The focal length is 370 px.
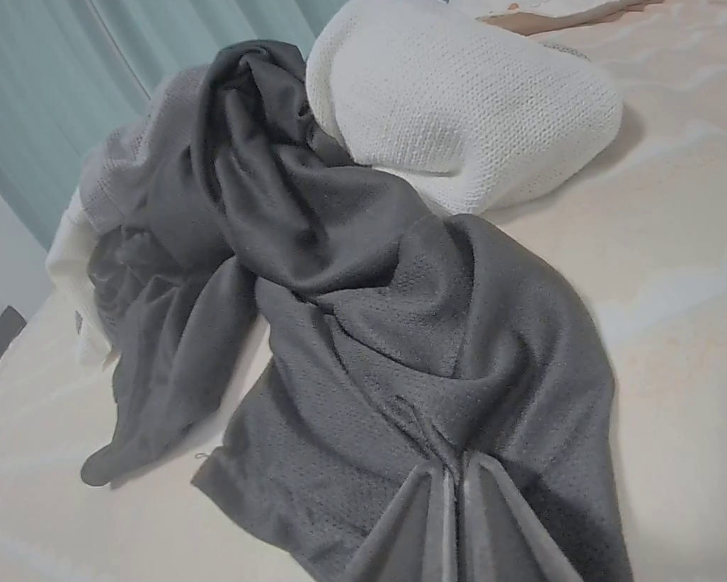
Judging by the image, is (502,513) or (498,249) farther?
(498,249)

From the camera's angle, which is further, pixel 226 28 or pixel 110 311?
pixel 226 28

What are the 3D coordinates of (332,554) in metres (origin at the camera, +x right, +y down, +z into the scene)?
(-0.011, 0.068, 0.086)

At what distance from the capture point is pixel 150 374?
210 mm

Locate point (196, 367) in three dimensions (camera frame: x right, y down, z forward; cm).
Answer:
(-7.9, 3.6, 16.9)

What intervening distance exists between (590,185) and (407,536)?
0.144 metres

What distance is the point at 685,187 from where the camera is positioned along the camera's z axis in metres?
0.100

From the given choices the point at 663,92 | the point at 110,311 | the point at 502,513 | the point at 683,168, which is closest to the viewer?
the point at 502,513

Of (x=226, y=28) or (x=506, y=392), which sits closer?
(x=506, y=392)

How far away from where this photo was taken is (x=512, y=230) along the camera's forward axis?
5.48 inches

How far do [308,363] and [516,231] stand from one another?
0.309ft

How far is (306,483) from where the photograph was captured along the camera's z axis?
0.098 meters

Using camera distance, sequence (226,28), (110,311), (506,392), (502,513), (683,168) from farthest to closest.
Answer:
(226,28), (110,311), (683,168), (506,392), (502,513)

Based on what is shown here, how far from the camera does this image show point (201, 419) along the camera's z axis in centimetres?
16.4

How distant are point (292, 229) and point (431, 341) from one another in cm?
9.5

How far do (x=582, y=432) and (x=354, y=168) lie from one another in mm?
139

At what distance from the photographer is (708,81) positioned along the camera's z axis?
0.439ft

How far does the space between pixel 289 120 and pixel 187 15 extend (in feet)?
5.196

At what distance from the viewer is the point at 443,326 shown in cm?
10.3

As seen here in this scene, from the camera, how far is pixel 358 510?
88mm

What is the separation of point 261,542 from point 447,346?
84 mm

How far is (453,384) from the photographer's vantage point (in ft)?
0.291

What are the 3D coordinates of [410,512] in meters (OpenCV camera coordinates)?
(0.008, 0.046, 0.070)
